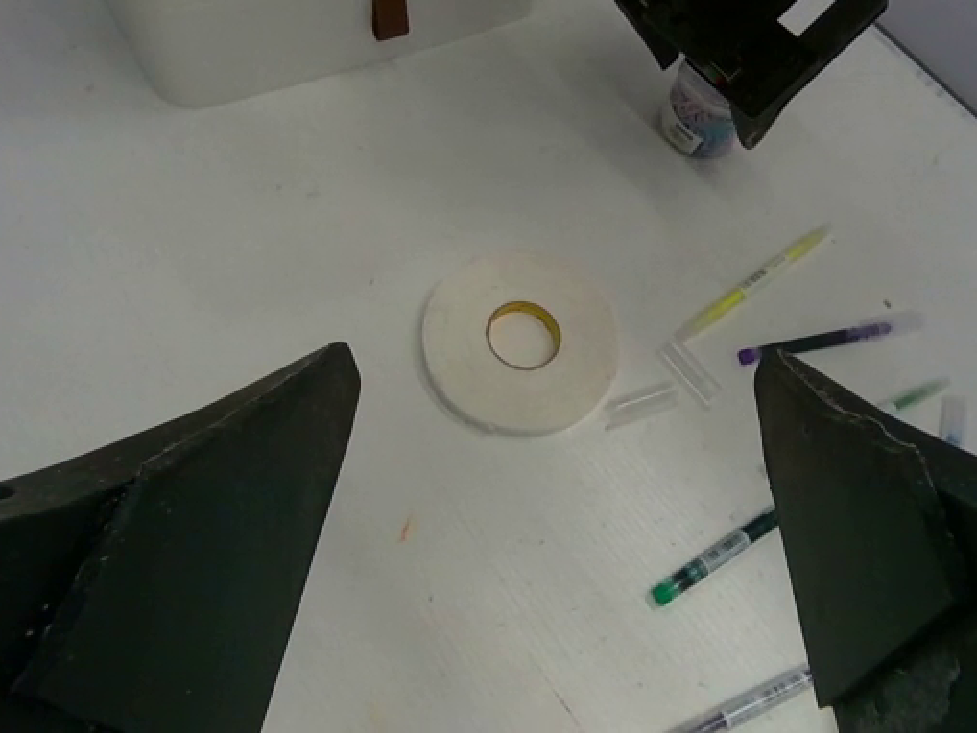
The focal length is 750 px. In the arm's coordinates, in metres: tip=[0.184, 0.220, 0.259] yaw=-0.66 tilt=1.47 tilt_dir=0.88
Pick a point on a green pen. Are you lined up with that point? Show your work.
Green pen: at (741, 540)
Spot straight below the gripper: (440, 596)
Error right in the image ~ 0.152 m
Error up in the image ~ 0.034 m
Image right, in the arm's axes = (cos(yaw), sin(yaw)) = (cos(-0.66), sin(-0.66)) = (0.790, -0.613)
Image up, in the arm's axes = (-sin(yaw), cos(yaw)) = (0.613, 0.790)
Move = error right * image right + error up * image up = 0.152 * (0.790, -0.613) + 0.034 * (0.613, 0.790) = (0.141, -0.066) m
Goal = tip + move = (0.184, 0.220) + (0.141, -0.066) = (0.325, 0.154) m
Length of the move = sqrt(0.141**2 + (-0.066)**2) = 0.156 m
Lined up (within 0.02 m)? 0.156 >= 0.02, so no
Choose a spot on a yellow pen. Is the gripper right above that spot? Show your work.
Yellow pen: at (809, 242)
Spot straight below the gripper: (440, 596)
Error right in the image ~ 0.225 m
Error up in the image ~ 0.240 m
Image right, in the arm's axes = (cos(yaw), sin(yaw)) = (cos(-0.66), sin(-0.66)) = (0.790, -0.613)
Image up, in the arm's axes = (-sin(yaw), cos(yaw)) = (0.613, 0.790)
Move = error right * image right + error up * image up = 0.225 * (0.790, -0.613) + 0.240 * (0.613, 0.790) = (0.325, 0.052) m
Goal = tip + move = (0.184, 0.220) + (0.325, 0.052) = (0.509, 0.272) m
Length of the move = sqrt(0.325**2 + 0.052**2) = 0.329 m
Lined up (within 0.02 m)? 0.329 >= 0.02, so no
